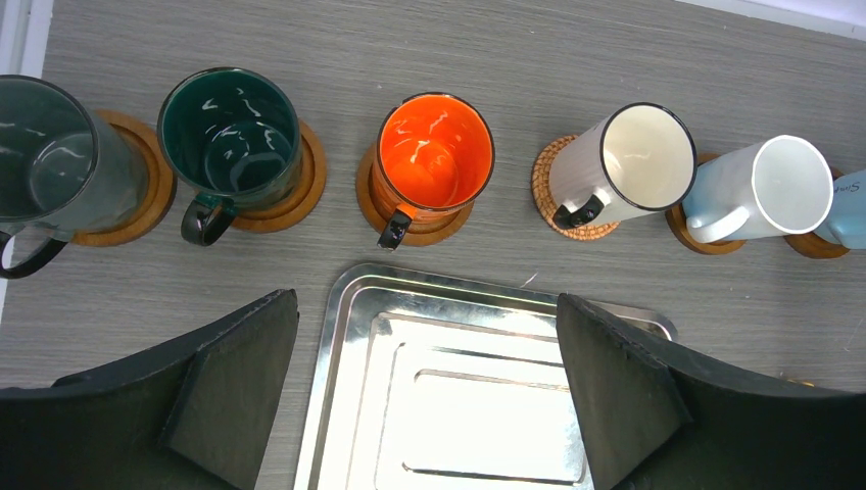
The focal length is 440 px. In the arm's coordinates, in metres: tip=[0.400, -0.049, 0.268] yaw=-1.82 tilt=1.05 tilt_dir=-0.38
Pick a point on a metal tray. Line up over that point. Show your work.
Metal tray: pixel (440, 412)
Going straight down, the gripper lands at: (367, 311)
Offset right in the image: about 0.067 m
Offset up in the image: about -0.089 m
Image right, in the arm's axes = (cos(yaw), sin(yaw)) = (cos(-1.82), sin(-1.82)) = (-0.247, -0.969)
Image up, in the arm's axes = (-sin(yaw), cos(yaw)) = (0.969, -0.247)
Move = offset right * image right + offset up * image up = 0.067 * (-0.247, -0.969) + (-0.089) * (0.969, -0.247) = (-0.103, -0.043) m
Goal = tip + move = (0.400, -0.049) + (-0.103, -0.043) = (0.297, -0.092) m
Length of the move = sqrt((-0.103)^2 + (-0.043)^2) = 0.112 m
Lined up to begin with (within 0.02 m)? 0.112 >= 0.02, so no
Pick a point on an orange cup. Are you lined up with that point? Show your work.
Orange cup: pixel (434, 147)
Going straight down, the gripper lands at: (367, 311)
Offset right in the image: about 0.054 m
Offset up in the image: about 0.144 m
Image right, in the arm's axes = (cos(yaw), sin(yaw)) = (cos(-1.82), sin(-1.82)) = (-0.247, -0.969)
Image up, in the arm's axes = (-sin(yaw), cos(yaw)) = (0.969, -0.247)
Move = offset right * image right + offset up * image up = 0.054 * (-0.247, -0.969) + 0.144 * (0.969, -0.247) = (0.126, -0.088) m
Goal = tip + move = (0.400, -0.049) + (0.126, -0.088) = (0.526, -0.137) m
Length of the move = sqrt(0.126^2 + (-0.088)^2) = 0.154 m
Lined up (within 0.02 m)? 0.154 >= 0.02, so no
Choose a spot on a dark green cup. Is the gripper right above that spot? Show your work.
Dark green cup: pixel (227, 128)
Going straight down, the gripper lands at: (367, 311)
Offset right in the image: about -0.116 m
Offset up in the image: about 0.142 m
Image right, in the arm's axes = (cos(yaw), sin(yaw)) = (cos(-1.82), sin(-1.82)) = (-0.247, -0.969)
Image up, in the arm's axes = (-sin(yaw), cos(yaw)) = (0.969, -0.247)
Move = offset right * image right + offset up * image up = -0.116 * (-0.247, -0.969) + 0.142 * (0.969, -0.247) = (0.166, 0.077) m
Goal = tip + move = (0.400, -0.049) + (0.166, 0.077) = (0.566, 0.028) m
Length of the move = sqrt(0.166^2 + 0.077^2) = 0.183 m
Lined up (within 0.02 m)? 0.183 >= 0.02, so no
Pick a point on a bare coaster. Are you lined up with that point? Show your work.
Bare coaster: pixel (134, 130)
Going straight down, the gripper lands at: (367, 311)
Offset right in the image: about -0.192 m
Offset up in the image: about 0.145 m
Image right, in the arm's axes = (cos(yaw), sin(yaw)) = (cos(-1.82), sin(-1.82)) = (-0.247, -0.969)
Image up, in the arm's axes = (-sin(yaw), cos(yaw)) = (0.969, -0.247)
Move = offset right * image right + offset up * image up = -0.192 * (-0.247, -0.969) + 0.145 * (0.969, -0.247) = (0.188, 0.150) m
Goal = tip + move = (0.400, -0.049) + (0.188, 0.150) = (0.588, 0.101) m
Length of the move = sqrt(0.188^2 + 0.150^2) = 0.241 m
Lined up (within 0.02 m)? 0.241 >= 0.02, so no
